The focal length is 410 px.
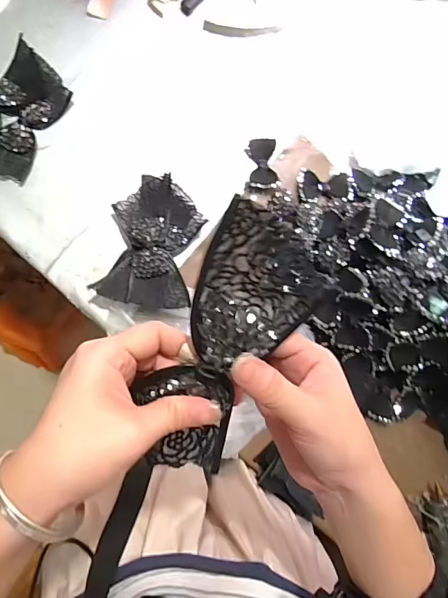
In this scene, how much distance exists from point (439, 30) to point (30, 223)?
0.76m

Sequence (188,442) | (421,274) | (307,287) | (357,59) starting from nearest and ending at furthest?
(307,287) < (188,442) < (421,274) < (357,59)

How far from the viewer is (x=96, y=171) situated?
66.3cm

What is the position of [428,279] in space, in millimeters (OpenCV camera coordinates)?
(278, -27, 555)

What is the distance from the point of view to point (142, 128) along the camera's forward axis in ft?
2.20

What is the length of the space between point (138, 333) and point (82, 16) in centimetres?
66.2

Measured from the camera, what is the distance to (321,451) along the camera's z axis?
24.9 centimetres

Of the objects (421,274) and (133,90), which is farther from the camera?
(133,90)

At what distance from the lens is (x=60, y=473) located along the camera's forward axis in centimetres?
21.5

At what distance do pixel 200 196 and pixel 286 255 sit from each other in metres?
0.46

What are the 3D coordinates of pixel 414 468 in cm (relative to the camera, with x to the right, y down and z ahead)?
(30.8, 27.3, 66.5)

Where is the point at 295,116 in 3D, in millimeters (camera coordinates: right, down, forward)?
(121, -309, 685)

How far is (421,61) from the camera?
0.70 m

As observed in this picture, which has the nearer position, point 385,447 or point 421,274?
point 421,274

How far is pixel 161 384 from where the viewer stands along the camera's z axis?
26.1 cm

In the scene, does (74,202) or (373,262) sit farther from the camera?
(74,202)

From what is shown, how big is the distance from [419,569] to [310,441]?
0.408 ft

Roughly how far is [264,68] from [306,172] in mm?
197

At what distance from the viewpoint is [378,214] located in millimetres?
606

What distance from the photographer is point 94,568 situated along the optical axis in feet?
1.35

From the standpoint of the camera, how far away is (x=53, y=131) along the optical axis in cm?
64.5

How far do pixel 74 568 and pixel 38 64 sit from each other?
686 millimetres

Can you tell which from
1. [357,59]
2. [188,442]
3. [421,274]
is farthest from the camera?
[357,59]
